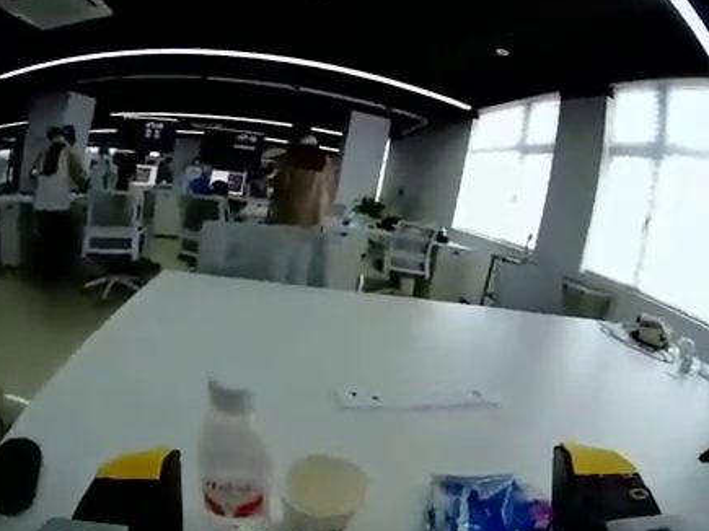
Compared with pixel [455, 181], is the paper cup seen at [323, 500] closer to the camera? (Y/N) Y
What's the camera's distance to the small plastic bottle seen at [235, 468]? 0.2m
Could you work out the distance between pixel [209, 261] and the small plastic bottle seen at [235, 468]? 0.9m
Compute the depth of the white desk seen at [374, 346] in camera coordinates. 0.7m
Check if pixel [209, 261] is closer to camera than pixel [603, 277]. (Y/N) Y
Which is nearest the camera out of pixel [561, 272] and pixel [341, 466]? pixel [341, 466]
